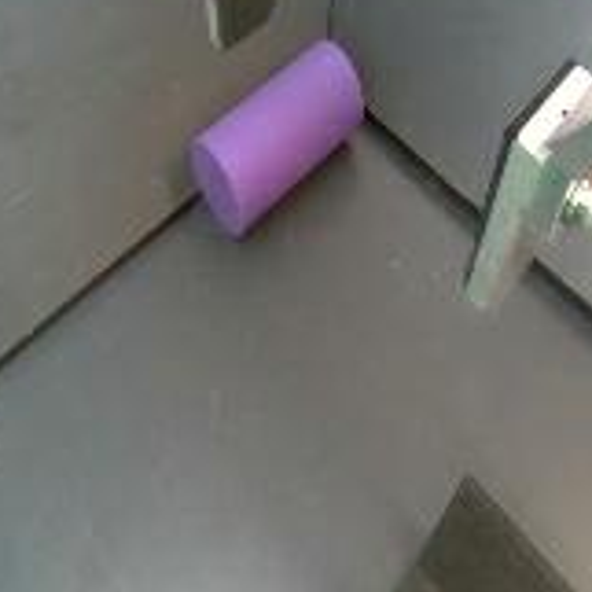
- Find the distance between the smooth purple cylinder at (284,134) and the camera. [cm]
- 33.4 centimetres.
- What's the distance from my viewpoint to the point at (196,200) in cm?
- 36.8 centimetres.
- Say the depth of the point at (424,391). [cm]
- 30.9 centimetres.
- Which lies at a shorter distance from the camera: the point at (376,64) or the point at (292,483)?
- The point at (292,483).
- Estimate, in the real 3D scene, the distance from the smooth purple cylinder at (284,134) to the point at (376,64). [cm]
- 9.0 centimetres.
- Checking: how far is the point at (34,365) from my camera right now in cm?
- 32.2 centimetres.
- What's the depth of the point at (402,185) in this frame in cm?
- 37.0 centimetres.
- What distance is the point at (472,336) from the camera at in cm?
- 32.3 centimetres.
